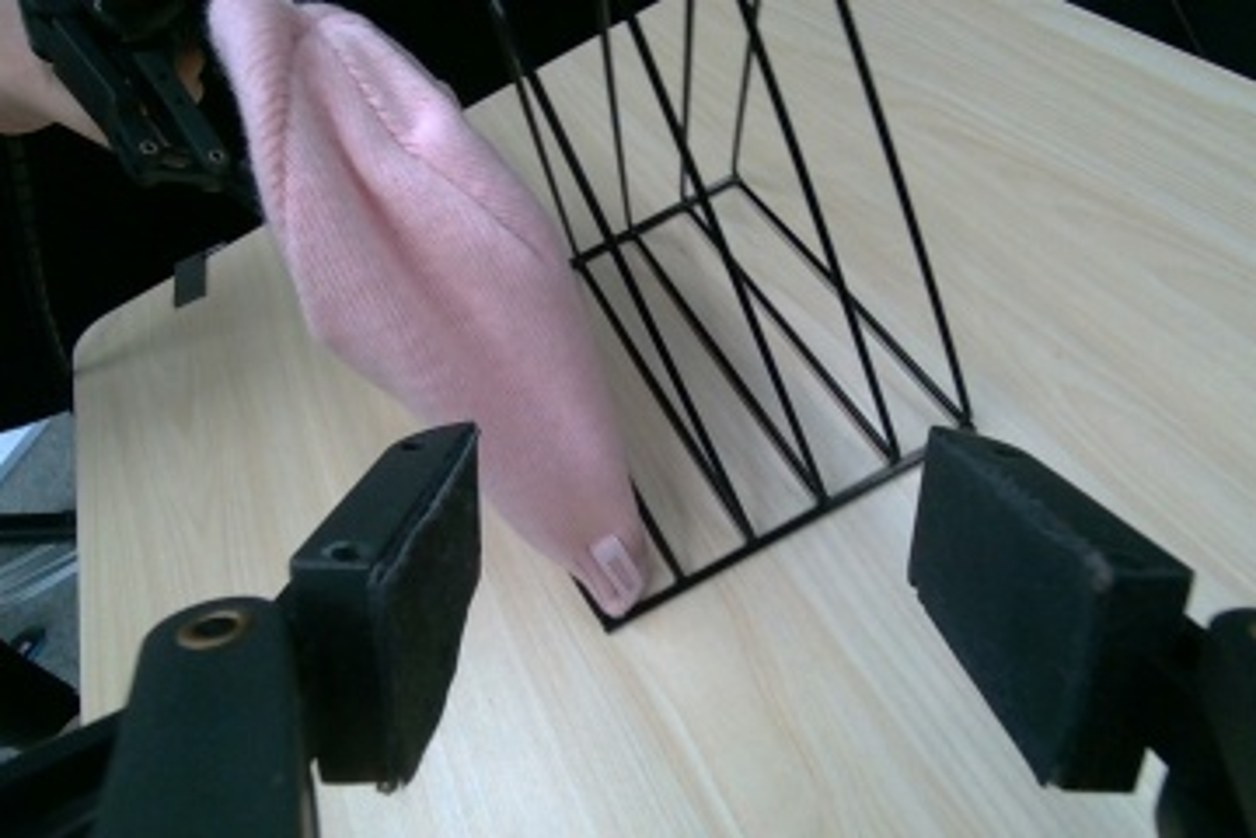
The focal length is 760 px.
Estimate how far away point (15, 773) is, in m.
0.062
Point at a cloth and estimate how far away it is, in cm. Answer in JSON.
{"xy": [441, 298], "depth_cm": 19.2}
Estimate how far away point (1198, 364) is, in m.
0.284
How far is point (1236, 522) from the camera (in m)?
0.251
